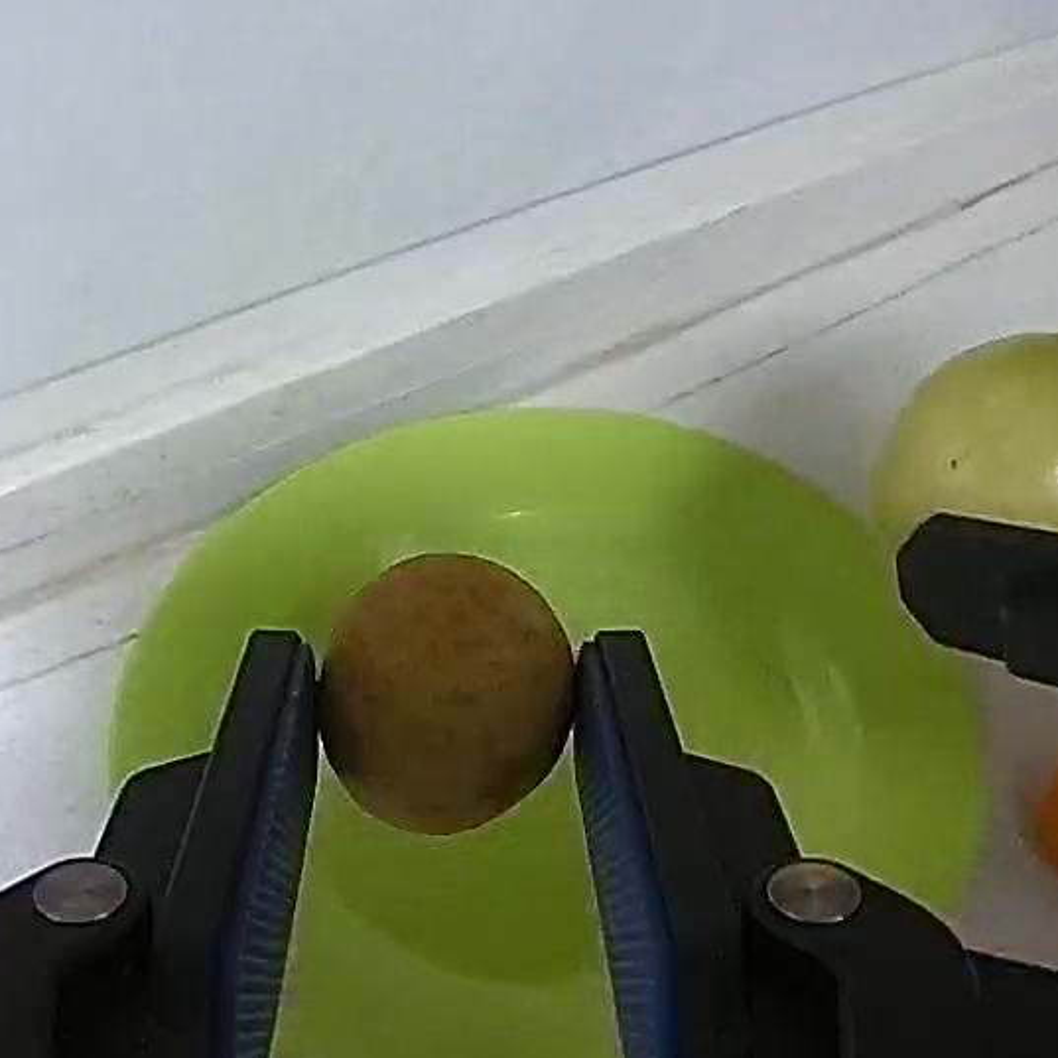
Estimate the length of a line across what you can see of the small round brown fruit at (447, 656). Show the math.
Real size: about 2.9 cm
Edge pixels: (447, 554), (447, 832)
Apparent size = 832 - 554 = 278 px
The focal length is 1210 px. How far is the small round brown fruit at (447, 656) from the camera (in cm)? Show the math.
Depth = focal length * real size / apparent size = 1210 * 2.9 / 278 = 12.6 cm
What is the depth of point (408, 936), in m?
0.26
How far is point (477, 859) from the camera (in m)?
0.28
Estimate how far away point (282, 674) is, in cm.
11.4
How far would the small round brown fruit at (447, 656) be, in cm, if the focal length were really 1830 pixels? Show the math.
Depth = focal length * real size / apparent size = 1830 * 2.9 / 278 = 19.1 cm
